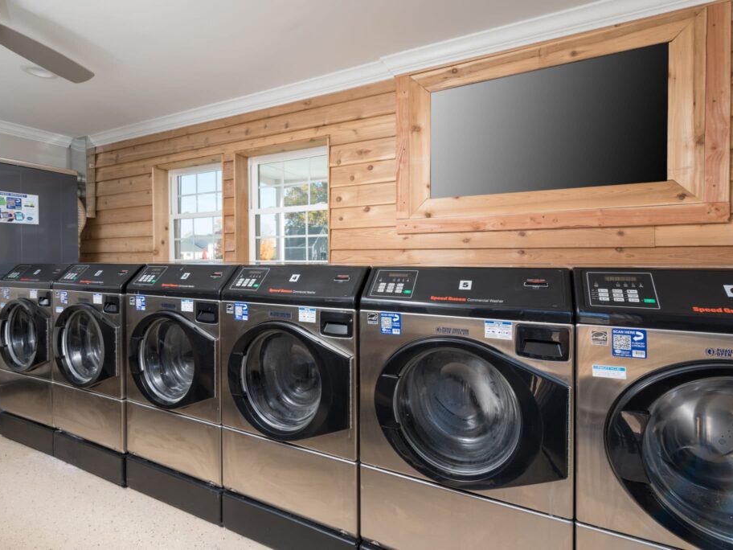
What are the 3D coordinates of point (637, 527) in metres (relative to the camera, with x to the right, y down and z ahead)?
(0.82, 0.76, 1.26)

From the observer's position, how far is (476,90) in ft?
8.06

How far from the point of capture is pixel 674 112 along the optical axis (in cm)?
202

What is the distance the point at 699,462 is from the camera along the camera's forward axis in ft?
4.14

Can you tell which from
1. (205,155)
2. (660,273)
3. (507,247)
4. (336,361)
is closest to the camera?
(660,273)

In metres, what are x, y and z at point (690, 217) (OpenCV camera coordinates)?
(1.55, -0.28, 2.00)

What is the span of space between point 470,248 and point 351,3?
4.76 ft

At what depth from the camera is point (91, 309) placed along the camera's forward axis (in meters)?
2.43

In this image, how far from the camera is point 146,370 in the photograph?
226 centimetres

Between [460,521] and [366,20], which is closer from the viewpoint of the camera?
[460,521]

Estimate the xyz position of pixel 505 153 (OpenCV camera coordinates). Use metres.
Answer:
(0.80, -0.70, 2.38)

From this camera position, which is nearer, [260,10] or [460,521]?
[460,521]

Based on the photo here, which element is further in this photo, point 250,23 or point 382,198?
point 382,198

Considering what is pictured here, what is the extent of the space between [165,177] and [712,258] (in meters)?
4.16

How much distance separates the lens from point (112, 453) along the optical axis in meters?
2.40

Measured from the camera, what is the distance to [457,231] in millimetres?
2512

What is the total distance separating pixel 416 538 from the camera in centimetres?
158

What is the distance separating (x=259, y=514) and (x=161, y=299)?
118 cm

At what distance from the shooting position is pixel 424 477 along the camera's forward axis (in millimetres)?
1547

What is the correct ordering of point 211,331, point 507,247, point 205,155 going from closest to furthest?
point 211,331
point 507,247
point 205,155

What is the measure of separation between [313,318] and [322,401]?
0.34m

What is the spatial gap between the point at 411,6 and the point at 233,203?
200cm

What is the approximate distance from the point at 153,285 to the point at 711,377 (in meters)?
2.40
